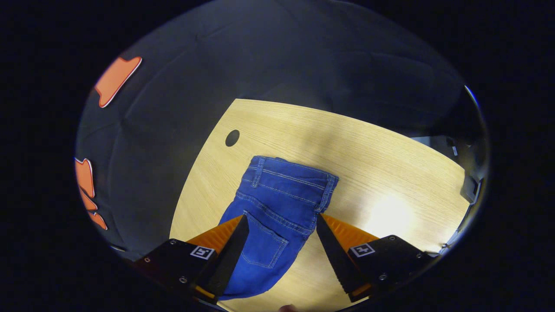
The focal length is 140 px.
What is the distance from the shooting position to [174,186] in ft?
1.245

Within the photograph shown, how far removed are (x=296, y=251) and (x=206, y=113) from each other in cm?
46.5

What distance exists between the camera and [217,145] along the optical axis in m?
0.365

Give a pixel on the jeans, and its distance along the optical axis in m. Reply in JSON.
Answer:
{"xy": [277, 203], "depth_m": 0.208}

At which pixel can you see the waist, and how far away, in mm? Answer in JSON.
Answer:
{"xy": [290, 171], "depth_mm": 219}

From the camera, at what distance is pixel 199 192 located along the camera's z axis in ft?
1.105

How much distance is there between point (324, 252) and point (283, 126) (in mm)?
262

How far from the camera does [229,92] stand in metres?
0.399

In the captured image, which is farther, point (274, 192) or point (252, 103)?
point (252, 103)

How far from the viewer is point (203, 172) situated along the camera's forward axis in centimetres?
35.7

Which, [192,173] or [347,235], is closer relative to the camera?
[347,235]

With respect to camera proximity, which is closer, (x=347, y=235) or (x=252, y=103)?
(x=347, y=235)

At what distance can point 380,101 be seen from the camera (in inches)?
18.19

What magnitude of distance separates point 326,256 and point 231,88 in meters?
0.553

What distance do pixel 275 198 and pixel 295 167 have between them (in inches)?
2.53

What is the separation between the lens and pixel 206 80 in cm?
31.3

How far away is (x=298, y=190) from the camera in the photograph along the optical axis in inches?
7.90

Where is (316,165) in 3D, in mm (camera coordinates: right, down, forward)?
(59, 10, 211)

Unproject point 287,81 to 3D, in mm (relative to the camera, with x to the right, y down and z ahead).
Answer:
(35, -344, 458)

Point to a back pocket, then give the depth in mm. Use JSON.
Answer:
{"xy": [264, 247], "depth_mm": 184}
